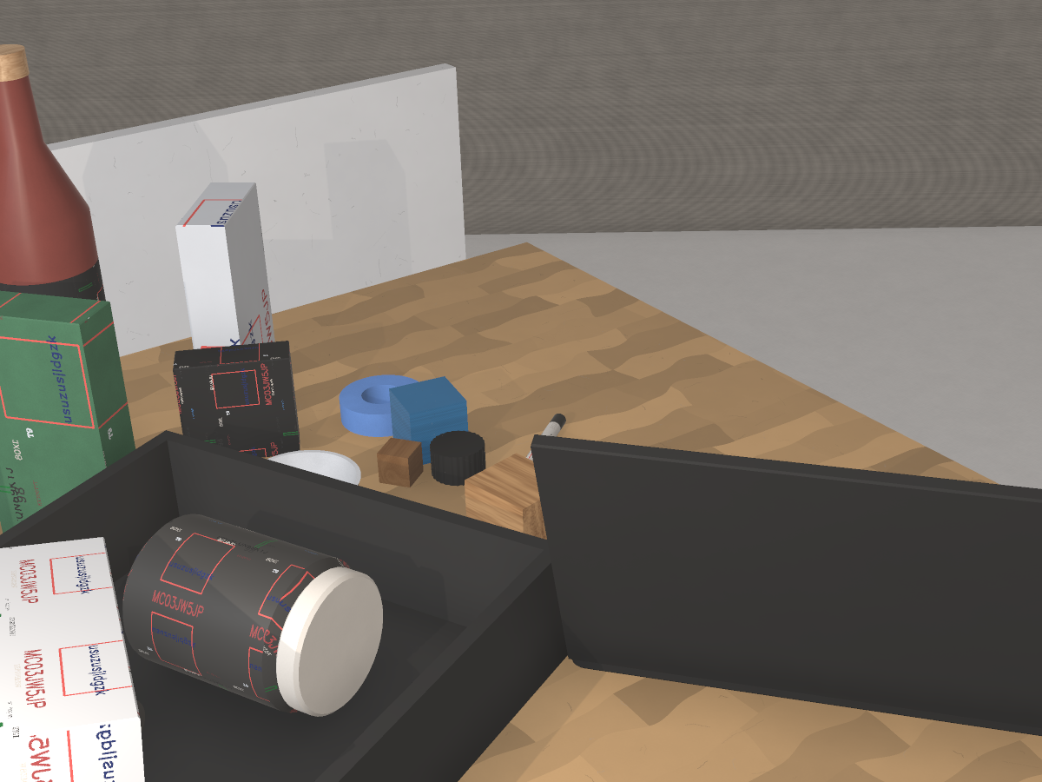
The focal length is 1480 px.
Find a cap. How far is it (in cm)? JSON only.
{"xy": [457, 457], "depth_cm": 103.2}
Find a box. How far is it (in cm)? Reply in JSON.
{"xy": [239, 397], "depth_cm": 106.2}
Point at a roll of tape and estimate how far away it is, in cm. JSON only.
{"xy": [370, 405], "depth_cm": 111.4}
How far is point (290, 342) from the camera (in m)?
1.262
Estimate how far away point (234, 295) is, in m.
1.062
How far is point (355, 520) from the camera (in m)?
0.900
